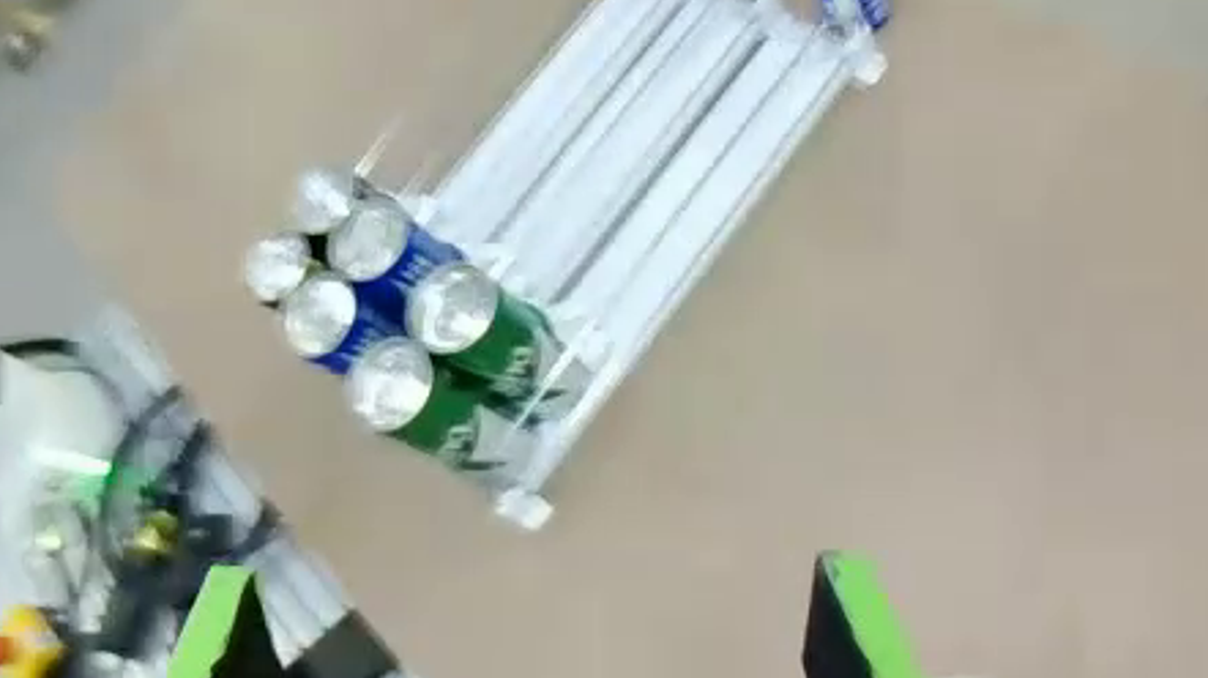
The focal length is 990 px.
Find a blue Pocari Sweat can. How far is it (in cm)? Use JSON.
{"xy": [381, 250], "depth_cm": 55.6}
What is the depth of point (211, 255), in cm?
83.1
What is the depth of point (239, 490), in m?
0.907
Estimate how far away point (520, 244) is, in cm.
68.6
